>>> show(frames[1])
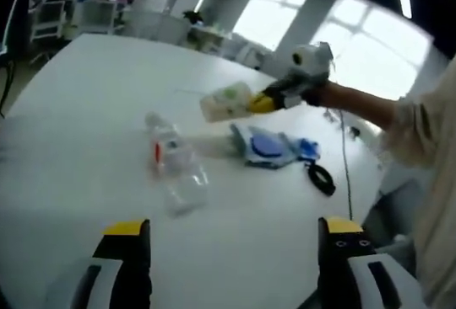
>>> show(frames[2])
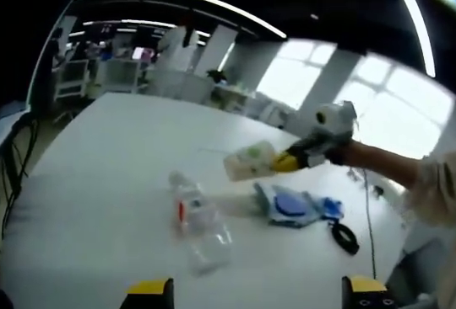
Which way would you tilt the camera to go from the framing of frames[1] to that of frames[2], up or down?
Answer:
Up
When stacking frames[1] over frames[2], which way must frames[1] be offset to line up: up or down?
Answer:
Down
